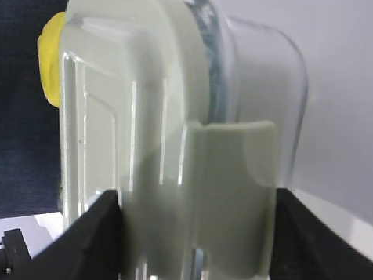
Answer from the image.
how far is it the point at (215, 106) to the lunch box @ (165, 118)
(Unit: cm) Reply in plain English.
In the real scene, the point at (215, 106) and the lunch box @ (165, 118) are separated by 1.3 centimeters, point to point.
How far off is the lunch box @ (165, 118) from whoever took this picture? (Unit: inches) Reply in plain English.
From the viewpoint of this photo, the lunch box @ (165, 118) is 3.7 inches away.
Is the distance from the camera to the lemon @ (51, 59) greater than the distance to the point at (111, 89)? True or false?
True.
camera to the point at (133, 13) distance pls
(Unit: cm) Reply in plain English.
The estimated depth of the point at (133, 13) from the camera is 10.4 centimeters.
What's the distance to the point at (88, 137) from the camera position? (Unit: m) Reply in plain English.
The estimated depth of the point at (88, 137) from the camera is 0.142 meters.
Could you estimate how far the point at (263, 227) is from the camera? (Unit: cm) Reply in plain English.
The point at (263, 227) has a depth from the camera of 10.4 centimeters.
